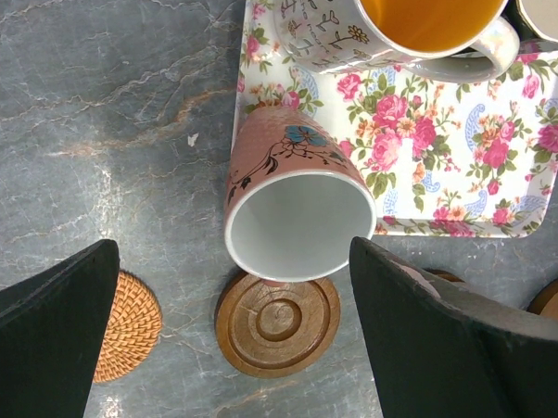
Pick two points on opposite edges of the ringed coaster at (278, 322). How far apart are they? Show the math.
Physical size ≈ 10.8 cm
Opposite edges: (215, 322), (336, 330)
Size in pixels = √((336 − 215)² + (330 − 322)²) = 121 px
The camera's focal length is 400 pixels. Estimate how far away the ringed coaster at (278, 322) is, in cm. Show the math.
Depth = focal length × physical size ÷ size in pixels = 400 × 10.8 ÷ 121 = 35.7 cm
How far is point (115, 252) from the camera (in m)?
0.147
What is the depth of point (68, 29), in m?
0.263
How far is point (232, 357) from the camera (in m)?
0.336
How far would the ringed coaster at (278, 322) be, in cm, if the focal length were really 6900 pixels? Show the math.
Depth = focal length × physical size ÷ size in pixels = 6900 × 10.8 ÷ 121 = 615.9 cm
